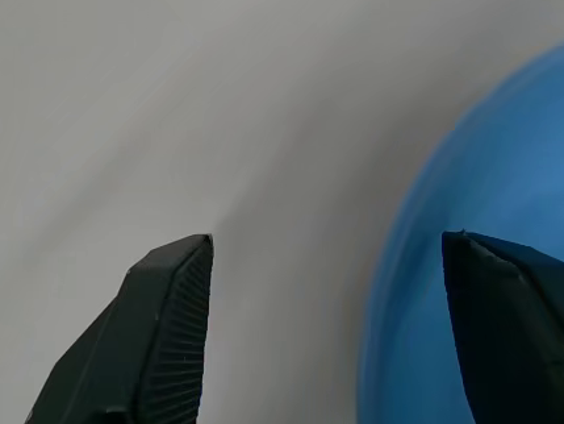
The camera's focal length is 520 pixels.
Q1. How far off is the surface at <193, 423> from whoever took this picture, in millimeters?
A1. 82 millimeters

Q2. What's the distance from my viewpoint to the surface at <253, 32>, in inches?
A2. 6.1 inches

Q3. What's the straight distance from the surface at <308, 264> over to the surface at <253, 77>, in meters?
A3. 0.058 meters

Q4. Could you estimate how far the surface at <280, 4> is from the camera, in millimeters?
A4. 157 millimeters

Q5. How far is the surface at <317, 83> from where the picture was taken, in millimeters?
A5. 150 millimeters

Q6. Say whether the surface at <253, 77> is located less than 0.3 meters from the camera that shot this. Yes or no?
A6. yes

